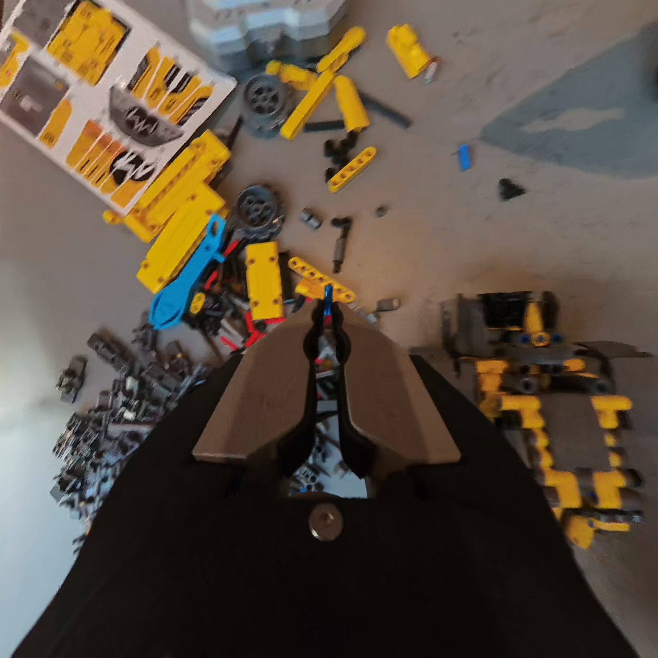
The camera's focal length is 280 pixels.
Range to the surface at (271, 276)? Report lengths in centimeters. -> Approx. 20.9 centimeters
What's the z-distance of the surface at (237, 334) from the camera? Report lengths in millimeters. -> Approx. 215 millimeters
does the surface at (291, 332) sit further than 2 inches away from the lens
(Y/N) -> Y
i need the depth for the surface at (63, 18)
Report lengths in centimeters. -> Approx. 21.8 centimeters
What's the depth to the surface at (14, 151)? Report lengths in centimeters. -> Approx. 22.6 centimeters
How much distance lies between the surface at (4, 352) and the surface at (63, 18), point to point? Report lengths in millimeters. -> Approx. 273 millimeters
